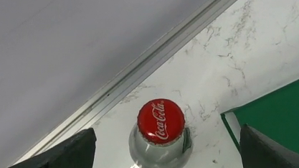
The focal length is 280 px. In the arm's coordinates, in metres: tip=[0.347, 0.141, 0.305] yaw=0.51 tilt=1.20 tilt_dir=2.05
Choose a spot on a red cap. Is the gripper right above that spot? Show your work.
Red cap: at (160, 133)
Spot straight below the gripper: (165, 138)
Gap right in the picture ≈ -0.003 m
Gap up in the picture ≈ 0.003 m
Picture right, in the arm's axes = (cos(yaw), sin(yaw)) = (cos(0.51), sin(0.51)) = (0.873, 0.488)
Picture up, in the arm's axes = (-sin(yaw), cos(yaw)) = (-0.488, 0.873)
Move = gap right × picture right + gap up × picture up = -0.003 × (0.873, 0.488) + 0.003 × (-0.488, 0.873) = (-0.004, 0.001) m
Target = tip + move = (0.347, 0.141) + (-0.004, 0.001) = (0.343, 0.142) m
Length of the move = √((-0.004)² + 0.001²) = 0.004 m
Lined up (within 0.02 m)? 0.004 < 0.02, so yes
